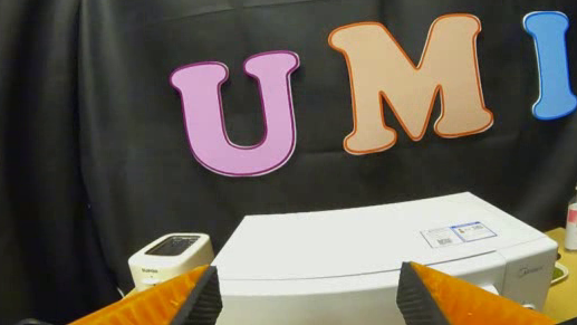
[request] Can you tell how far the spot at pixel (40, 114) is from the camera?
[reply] 70.4 centimeters
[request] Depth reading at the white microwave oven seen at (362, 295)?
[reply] 33.1 centimeters
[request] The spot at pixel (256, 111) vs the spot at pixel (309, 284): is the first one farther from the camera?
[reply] yes
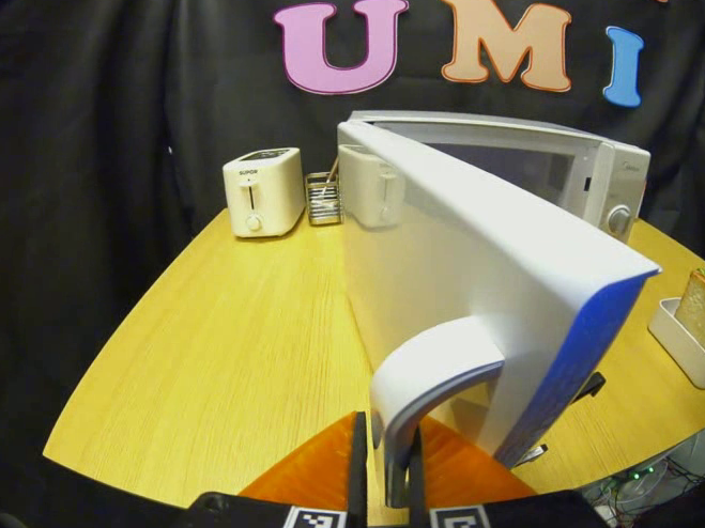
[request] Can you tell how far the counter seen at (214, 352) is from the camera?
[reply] 34.5 centimeters
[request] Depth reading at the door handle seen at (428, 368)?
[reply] 9.7 centimeters
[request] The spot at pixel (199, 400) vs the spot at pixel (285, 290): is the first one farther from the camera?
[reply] no
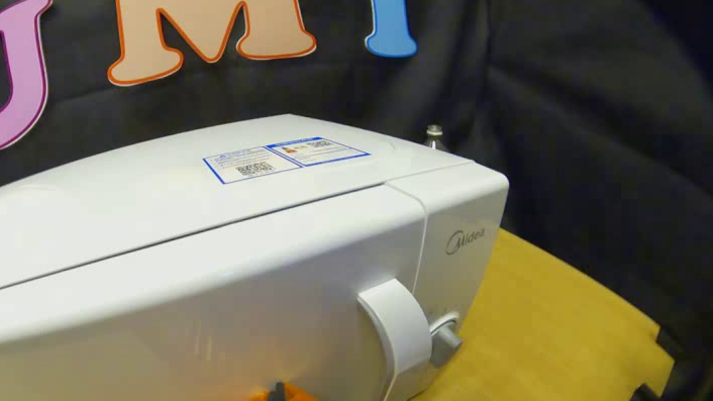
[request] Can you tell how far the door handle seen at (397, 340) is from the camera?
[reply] 11.2 centimeters
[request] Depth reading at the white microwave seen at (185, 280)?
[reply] 7.7 centimeters
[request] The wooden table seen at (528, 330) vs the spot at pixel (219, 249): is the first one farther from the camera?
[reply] yes
